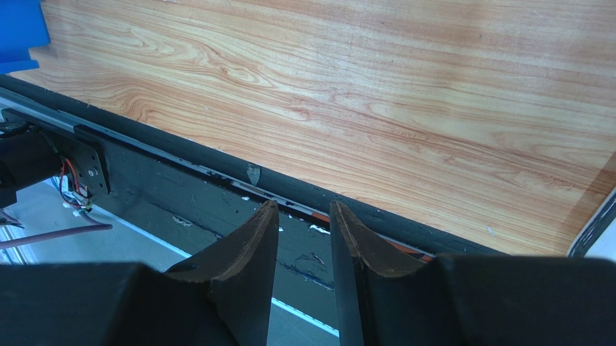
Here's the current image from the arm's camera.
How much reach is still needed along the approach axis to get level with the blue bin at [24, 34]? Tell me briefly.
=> To be level with the blue bin at [24, 34], the gripper must still advance 215 mm.
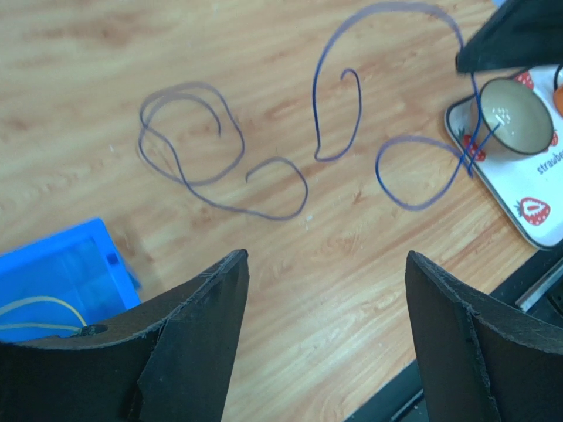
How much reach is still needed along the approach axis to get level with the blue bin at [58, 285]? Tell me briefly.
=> To be level with the blue bin at [58, 285], the gripper must still advance 87 mm.
